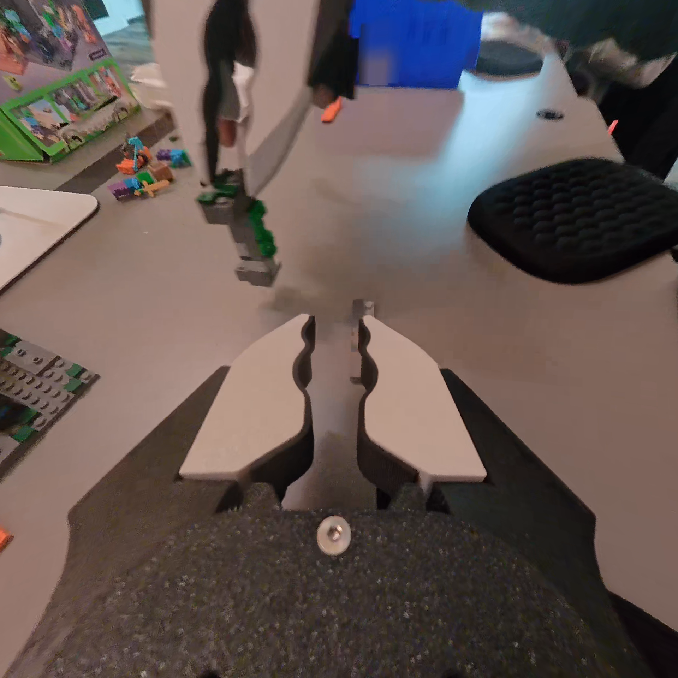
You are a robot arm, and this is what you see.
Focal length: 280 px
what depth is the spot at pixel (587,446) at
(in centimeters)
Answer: 15.6
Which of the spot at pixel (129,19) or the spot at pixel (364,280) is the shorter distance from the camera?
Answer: spot at pixel (364,280)
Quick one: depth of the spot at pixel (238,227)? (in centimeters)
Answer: 16.5
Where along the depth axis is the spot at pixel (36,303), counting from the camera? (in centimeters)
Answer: 22.6
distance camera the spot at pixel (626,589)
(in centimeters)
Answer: 12.3
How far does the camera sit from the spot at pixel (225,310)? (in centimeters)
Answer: 21.7
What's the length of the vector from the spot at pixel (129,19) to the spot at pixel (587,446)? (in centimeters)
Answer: 680.6
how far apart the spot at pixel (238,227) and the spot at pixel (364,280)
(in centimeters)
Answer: 10.4
